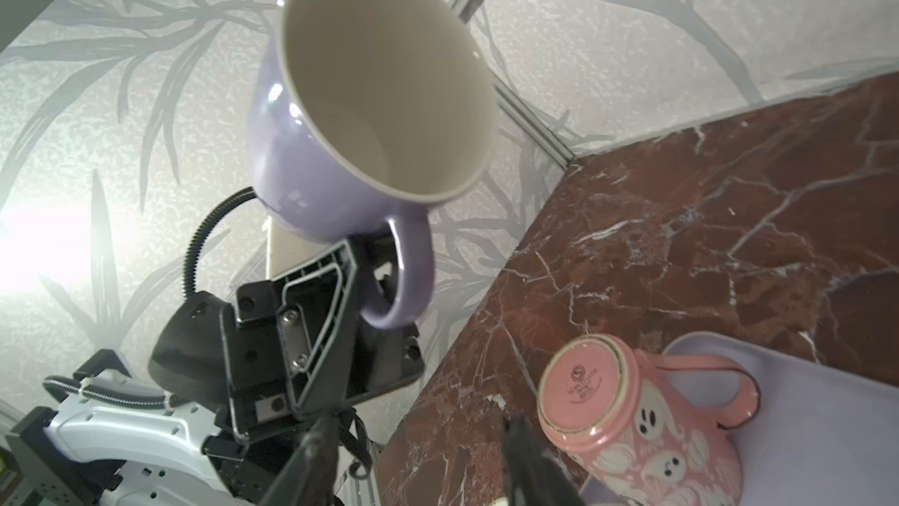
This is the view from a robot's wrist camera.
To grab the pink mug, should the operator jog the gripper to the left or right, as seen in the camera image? right
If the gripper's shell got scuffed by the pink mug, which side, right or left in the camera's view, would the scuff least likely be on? left
